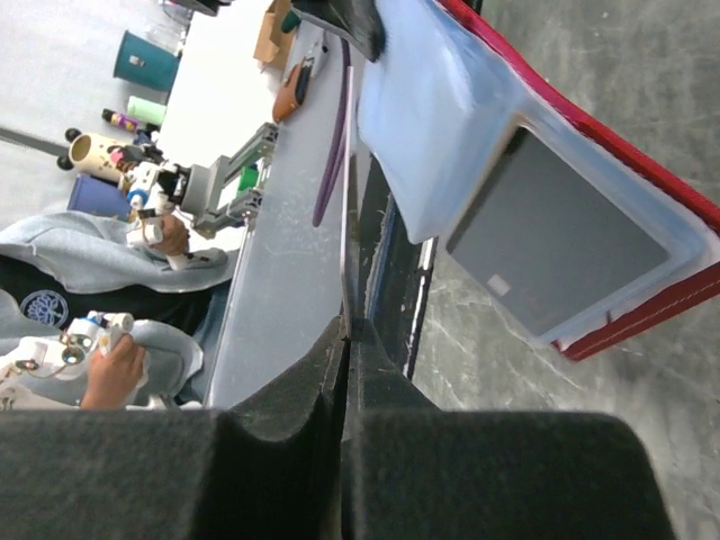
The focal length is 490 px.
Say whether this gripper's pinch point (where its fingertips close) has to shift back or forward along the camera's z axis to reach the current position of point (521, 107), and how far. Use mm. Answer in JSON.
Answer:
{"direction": "back", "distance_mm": 18}

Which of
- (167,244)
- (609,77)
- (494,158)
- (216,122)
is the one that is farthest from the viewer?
(216,122)

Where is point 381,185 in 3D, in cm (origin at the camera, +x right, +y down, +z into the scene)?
(2.0, -7.7, 44.3)

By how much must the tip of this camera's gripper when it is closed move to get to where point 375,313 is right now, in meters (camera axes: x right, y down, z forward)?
(0.015, 0.017, 0.250)

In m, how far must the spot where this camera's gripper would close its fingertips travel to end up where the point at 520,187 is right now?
0.068

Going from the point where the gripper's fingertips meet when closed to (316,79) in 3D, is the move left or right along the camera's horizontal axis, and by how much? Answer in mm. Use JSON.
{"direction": "left", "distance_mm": 61}

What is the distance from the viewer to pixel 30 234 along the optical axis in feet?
3.546

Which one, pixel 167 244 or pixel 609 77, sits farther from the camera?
pixel 167 244

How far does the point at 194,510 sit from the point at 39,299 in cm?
123.2

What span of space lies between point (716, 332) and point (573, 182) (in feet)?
0.332

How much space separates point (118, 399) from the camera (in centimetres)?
101.5

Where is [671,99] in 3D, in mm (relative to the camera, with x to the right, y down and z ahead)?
(144, -79, 220)

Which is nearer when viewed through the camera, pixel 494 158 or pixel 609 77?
pixel 494 158

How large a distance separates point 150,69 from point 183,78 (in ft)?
0.555

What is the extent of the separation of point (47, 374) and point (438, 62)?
1.059m

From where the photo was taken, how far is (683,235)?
0.383ft

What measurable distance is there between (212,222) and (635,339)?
0.965m

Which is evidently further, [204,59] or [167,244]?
[204,59]

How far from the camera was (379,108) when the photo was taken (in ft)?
0.643

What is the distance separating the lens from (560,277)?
0.157m

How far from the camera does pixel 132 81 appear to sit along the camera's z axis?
2526 mm

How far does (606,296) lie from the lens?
0.479ft

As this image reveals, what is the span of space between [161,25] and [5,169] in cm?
107.4

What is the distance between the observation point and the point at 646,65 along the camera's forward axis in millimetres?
236

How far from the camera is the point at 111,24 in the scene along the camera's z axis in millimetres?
2500

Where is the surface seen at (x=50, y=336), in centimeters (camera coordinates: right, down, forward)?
(-66.6, 14.4, 105.5)

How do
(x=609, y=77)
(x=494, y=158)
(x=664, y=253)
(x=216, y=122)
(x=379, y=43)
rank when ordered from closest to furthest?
(x=664, y=253), (x=494, y=158), (x=379, y=43), (x=609, y=77), (x=216, y=122)
